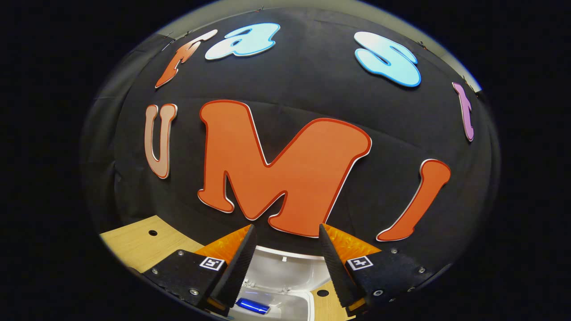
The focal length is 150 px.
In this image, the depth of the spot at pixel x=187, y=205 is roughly 36.5 centimeters.
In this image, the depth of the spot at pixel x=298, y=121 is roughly 23.6 centimeters.
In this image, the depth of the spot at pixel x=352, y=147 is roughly 22.9 centimeters.
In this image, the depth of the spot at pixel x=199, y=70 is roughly 25.2 centimeters.
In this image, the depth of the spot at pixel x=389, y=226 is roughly 25.7 centimeters.
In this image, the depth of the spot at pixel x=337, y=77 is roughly 20.9 centimeters.
